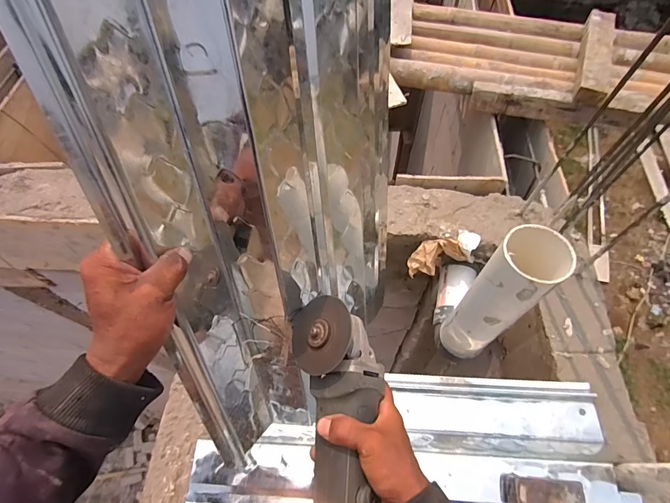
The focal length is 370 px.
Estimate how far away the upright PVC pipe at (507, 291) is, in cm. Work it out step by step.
Endpoints: (439, 341), (563, 236)
True size ≈ 23.4 cm
Apparent size = √((563 - 439)² + (341 - 236)²) = 162 px
Depth = focal length × true size / apparent size = 370 × 23.4 / 162 = 53.4 cm
